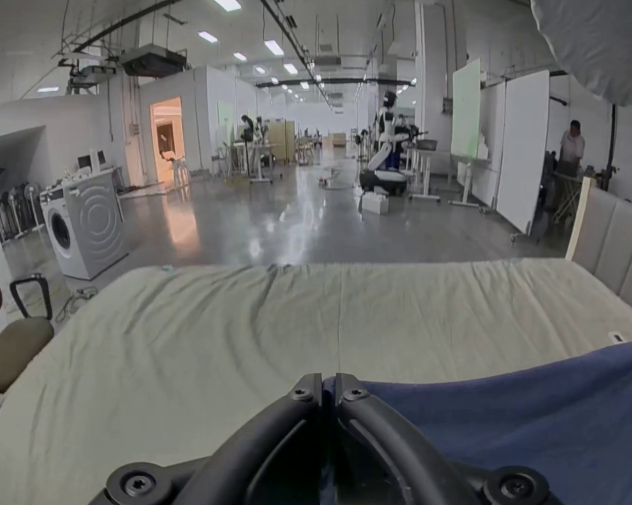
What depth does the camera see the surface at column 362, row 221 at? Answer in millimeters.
Estimated at 2870 mm.
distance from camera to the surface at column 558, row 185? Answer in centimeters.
Approximately 294.7 cm.
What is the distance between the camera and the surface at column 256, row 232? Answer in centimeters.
About 271.3 cm.
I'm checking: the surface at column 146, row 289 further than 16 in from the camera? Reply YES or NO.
YES
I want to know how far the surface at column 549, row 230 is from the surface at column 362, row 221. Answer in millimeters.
About 2594 mm.
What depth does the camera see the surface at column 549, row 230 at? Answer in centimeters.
About 264.0 cm.
